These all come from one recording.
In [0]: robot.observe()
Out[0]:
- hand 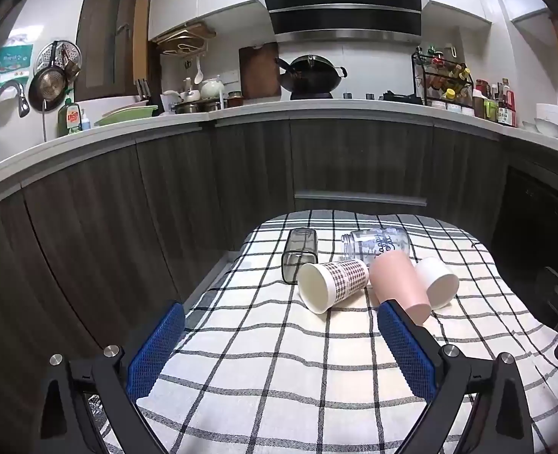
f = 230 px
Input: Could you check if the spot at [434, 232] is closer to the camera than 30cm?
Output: No.
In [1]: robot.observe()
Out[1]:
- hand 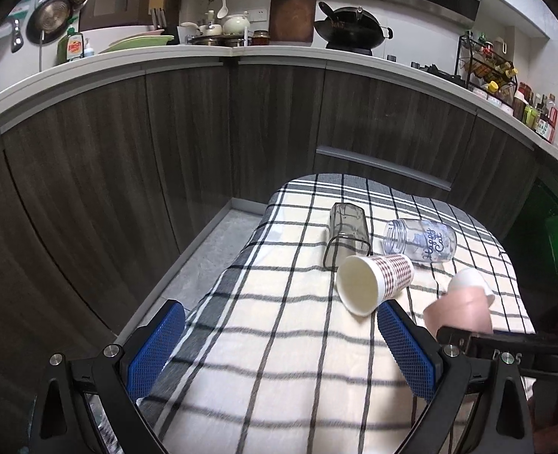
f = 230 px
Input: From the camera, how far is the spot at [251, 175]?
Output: 106.3cm.
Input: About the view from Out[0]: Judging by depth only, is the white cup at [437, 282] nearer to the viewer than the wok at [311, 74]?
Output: Yes.
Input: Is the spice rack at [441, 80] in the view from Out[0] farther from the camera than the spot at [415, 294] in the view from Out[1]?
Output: Yes.
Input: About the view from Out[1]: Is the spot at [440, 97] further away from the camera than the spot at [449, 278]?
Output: Yes.
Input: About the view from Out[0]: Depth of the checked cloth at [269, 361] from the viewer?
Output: 24.0cm.
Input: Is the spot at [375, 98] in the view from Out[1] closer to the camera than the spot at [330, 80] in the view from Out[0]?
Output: Yes.
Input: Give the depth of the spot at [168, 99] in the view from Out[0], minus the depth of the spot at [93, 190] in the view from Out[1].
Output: 83.9cm.
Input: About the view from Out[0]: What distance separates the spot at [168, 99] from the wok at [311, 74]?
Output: 93.5cm.
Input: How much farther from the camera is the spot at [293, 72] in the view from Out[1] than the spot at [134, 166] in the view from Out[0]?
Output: 11.5cm.
